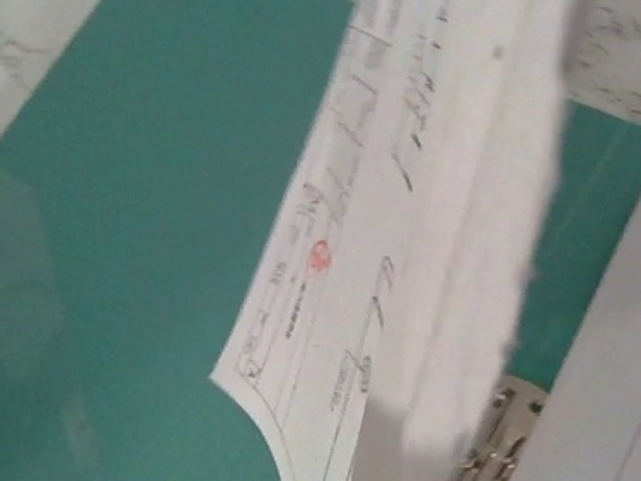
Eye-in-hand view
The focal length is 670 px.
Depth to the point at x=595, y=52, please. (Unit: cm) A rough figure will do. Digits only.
26
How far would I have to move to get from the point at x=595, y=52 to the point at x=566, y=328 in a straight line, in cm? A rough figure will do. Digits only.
11
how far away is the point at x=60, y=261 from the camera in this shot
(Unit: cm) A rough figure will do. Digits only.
30
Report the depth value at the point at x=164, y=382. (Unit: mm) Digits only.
269
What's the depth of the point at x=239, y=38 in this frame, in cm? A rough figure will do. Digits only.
32
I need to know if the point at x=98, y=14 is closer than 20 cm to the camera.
No
